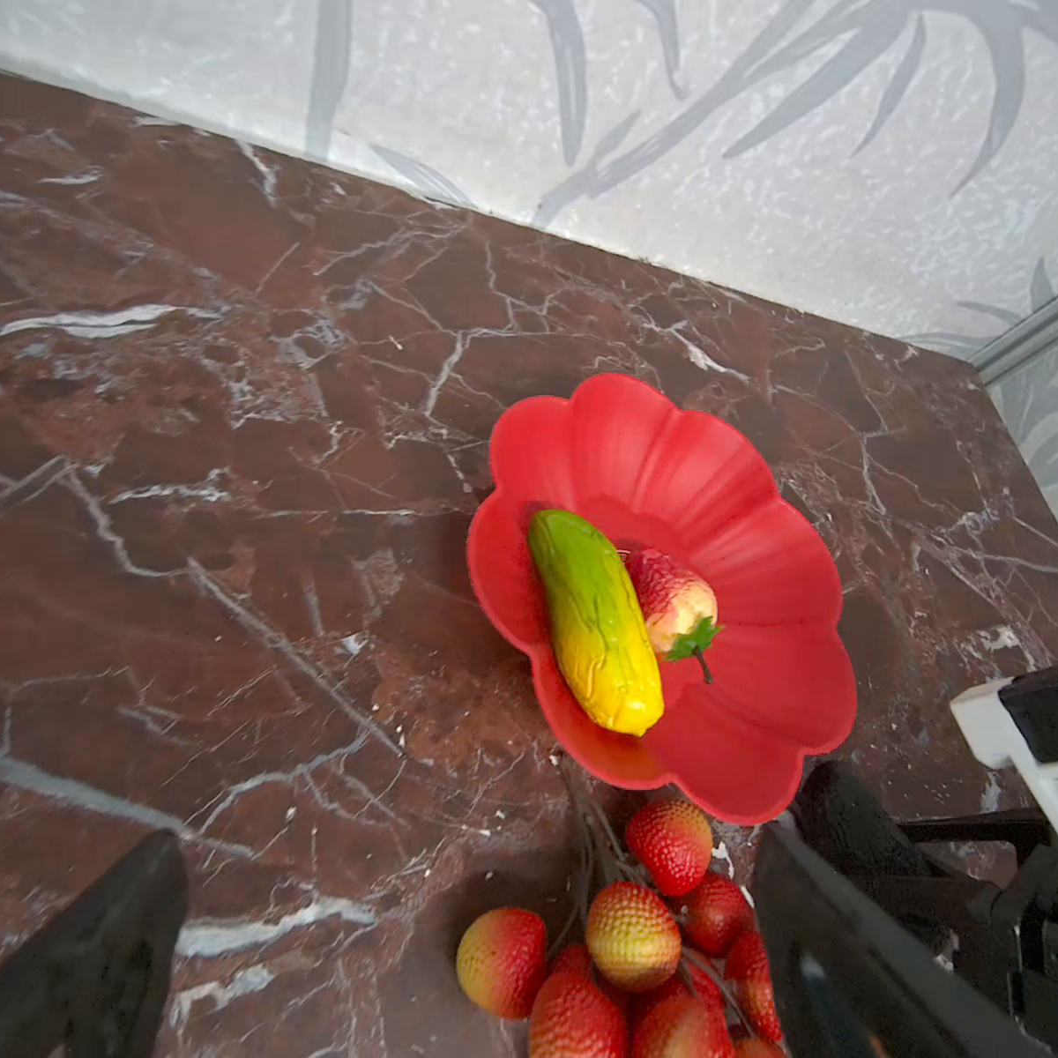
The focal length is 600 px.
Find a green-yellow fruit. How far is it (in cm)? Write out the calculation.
Location: (603, 648)
Edge pixels: (551, 635), (640, 608)
Size in the image = √((640 − 551)² + (635 − 608)²) = 93 px
Real size ≈ 5.1 cm
Depth = focal length × real size ÷ size in the image = 600 × 5.1 ÷ 93 = 32.9 cm
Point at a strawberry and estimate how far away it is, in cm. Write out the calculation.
Location: (667, 835)
Edge pixels: (643, 865), (708, 820)
Size in the image = √((708 − 643)² + (865 − 820)²) = 79 px
Real size ≈ 3.8 cm
Depth = focal length × real size ÷ size in the image = 600 × 3.8 ÷ 79 = 28.9 cm
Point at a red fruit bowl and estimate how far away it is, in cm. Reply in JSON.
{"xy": [656, 472], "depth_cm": 41.8}
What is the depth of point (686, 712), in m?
0.357
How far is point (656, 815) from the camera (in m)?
0.294
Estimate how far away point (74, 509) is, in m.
0.294
